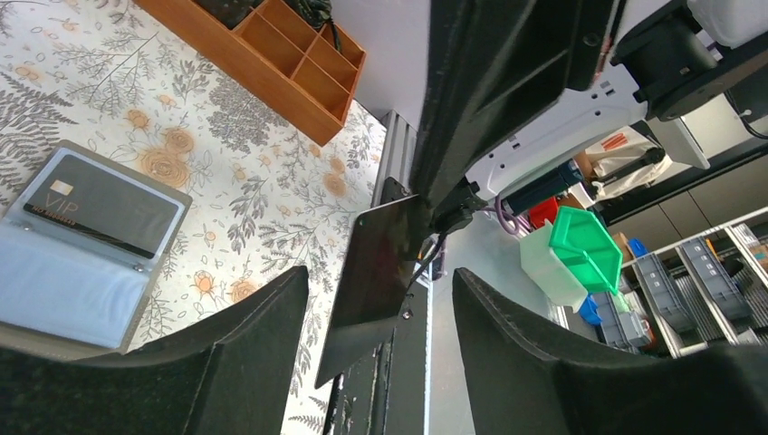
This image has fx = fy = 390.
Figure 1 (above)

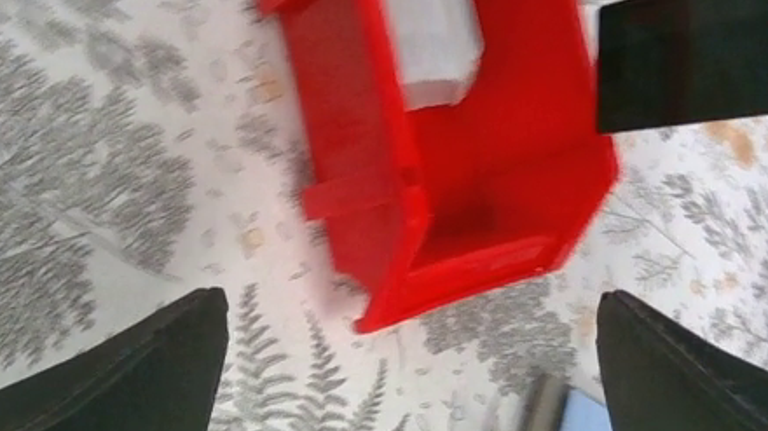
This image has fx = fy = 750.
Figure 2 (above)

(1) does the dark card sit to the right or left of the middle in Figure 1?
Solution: Left
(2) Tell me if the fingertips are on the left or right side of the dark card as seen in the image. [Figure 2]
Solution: Left
